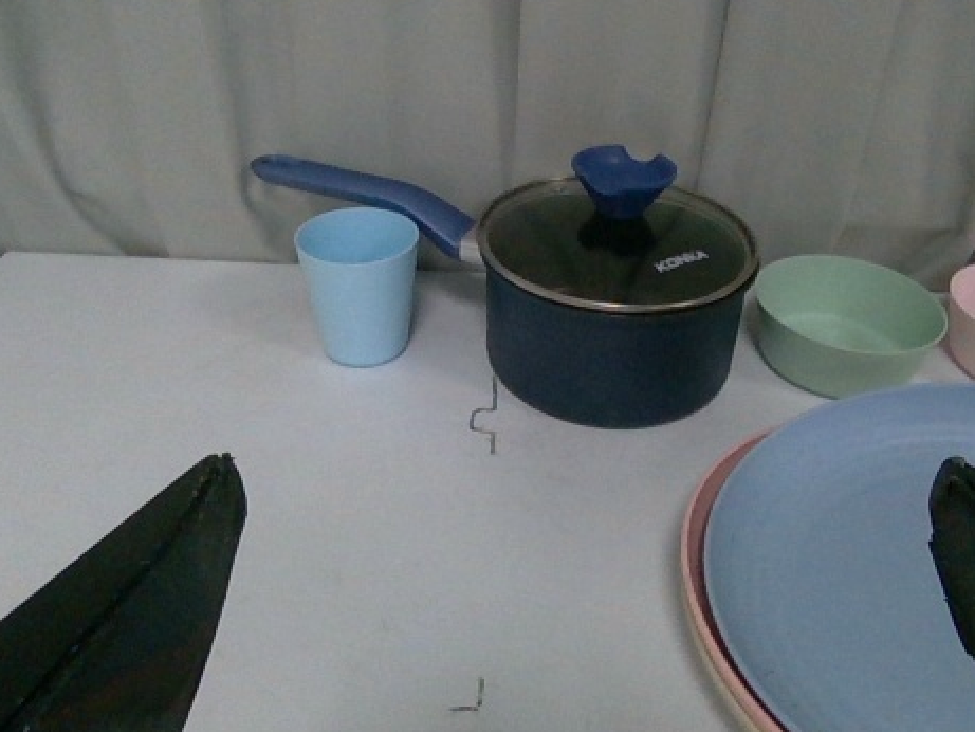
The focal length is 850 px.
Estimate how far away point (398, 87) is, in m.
0.553
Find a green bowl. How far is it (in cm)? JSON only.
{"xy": [847, 326], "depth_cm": 59.0}
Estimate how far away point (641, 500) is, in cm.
45.5
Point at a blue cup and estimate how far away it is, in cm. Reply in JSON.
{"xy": [354, 303], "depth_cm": 51.5}
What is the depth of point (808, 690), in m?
0.344
